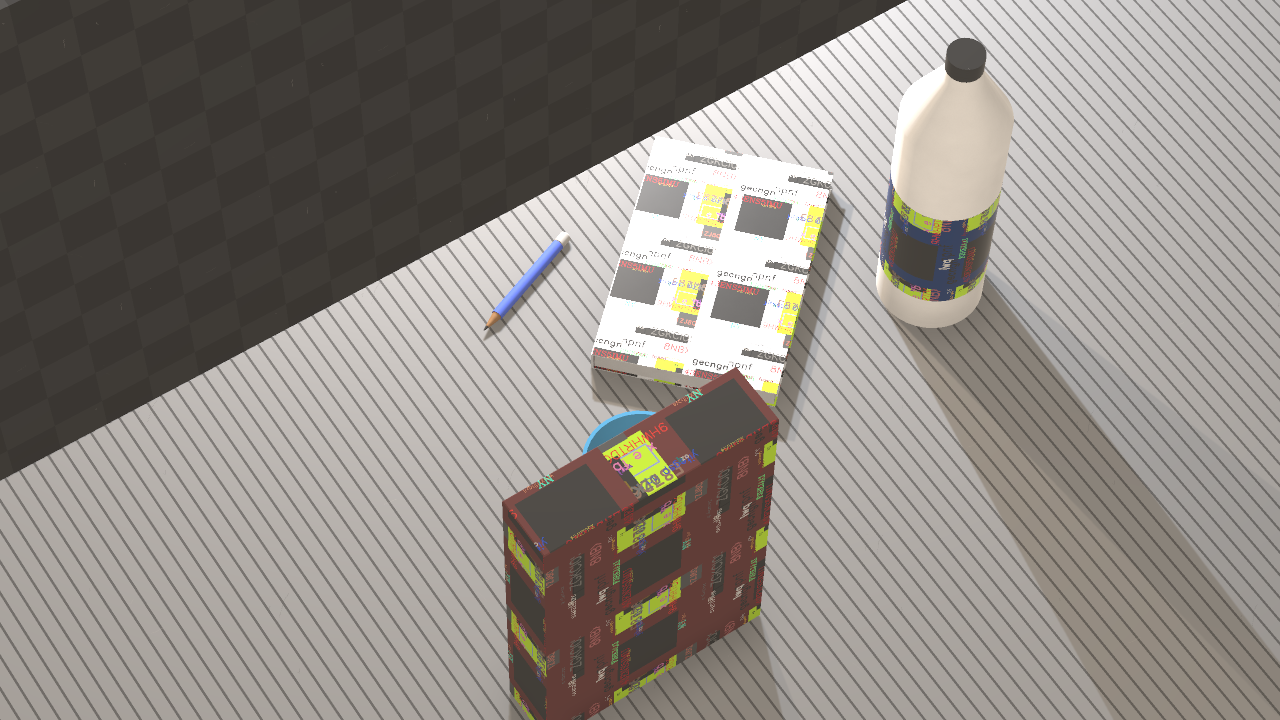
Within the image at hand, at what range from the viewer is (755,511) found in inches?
94.85

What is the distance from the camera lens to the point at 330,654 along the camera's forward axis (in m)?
2.541

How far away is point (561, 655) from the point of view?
239.5 cm

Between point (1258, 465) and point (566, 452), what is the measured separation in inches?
21.74

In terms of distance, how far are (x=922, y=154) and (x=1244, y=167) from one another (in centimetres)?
40.8

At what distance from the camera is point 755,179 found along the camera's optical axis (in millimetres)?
2757

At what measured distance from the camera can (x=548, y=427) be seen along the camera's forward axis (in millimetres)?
2651

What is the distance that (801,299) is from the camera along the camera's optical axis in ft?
8.918

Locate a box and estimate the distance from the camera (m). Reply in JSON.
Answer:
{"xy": [639, 551], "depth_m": 2.340}

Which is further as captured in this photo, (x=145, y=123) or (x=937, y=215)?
(x=145, y=123)

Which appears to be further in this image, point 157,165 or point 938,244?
point 157,165

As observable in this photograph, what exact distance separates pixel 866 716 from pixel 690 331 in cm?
35.8

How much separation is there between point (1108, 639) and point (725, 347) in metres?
0.386

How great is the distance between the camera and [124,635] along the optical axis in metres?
2.547

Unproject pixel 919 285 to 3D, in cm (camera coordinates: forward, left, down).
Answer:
(265.7, -22.4, -6.0)

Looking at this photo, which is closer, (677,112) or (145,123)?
(145,123)

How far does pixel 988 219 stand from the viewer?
8.530 ft

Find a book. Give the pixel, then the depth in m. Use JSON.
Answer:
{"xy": [712, 268], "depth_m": 2.709}

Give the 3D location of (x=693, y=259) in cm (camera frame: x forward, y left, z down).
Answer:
(271.4, -4.4, -8.2)
